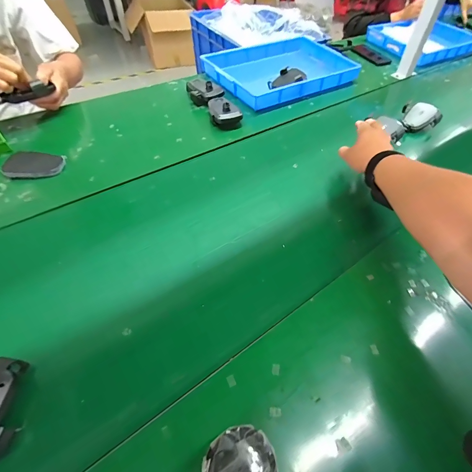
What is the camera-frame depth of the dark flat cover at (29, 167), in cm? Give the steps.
Edge pixels: (2, 165), (65, 164)
Physical size across the view: about 12.4 cm
Size in pixels = sqrt((65 - 2)^2 + (165 - 164)^2) = 63 px
Focal length: about 280 px
Distance from the camera = focal length * physical size / size in pixels = 280 * 12.4 / 63 = 55.1 cm
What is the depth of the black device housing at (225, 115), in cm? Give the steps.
Edge pixels: (209, 113), (242, 113)
Physical size across the view: about 8.2 cm
Size in pixels = 242 - 209 = 33 px
Distance from the camera = focal length * physical size / size in pixels = 280 * 8.2 / 33 = 69.6 cm
